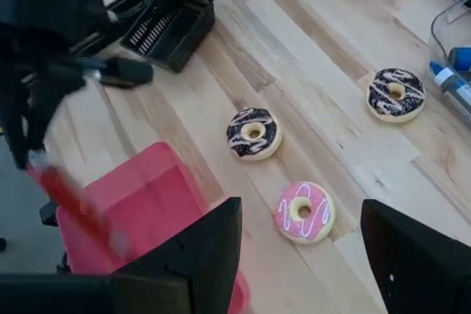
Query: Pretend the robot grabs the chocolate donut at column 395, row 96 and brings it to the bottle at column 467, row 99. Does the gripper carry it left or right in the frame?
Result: right
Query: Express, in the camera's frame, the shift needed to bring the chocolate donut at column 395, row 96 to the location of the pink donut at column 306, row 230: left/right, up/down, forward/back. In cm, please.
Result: 13.7 left, 18.3 down and 5.4 back
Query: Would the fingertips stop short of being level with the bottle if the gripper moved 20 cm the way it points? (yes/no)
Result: yes
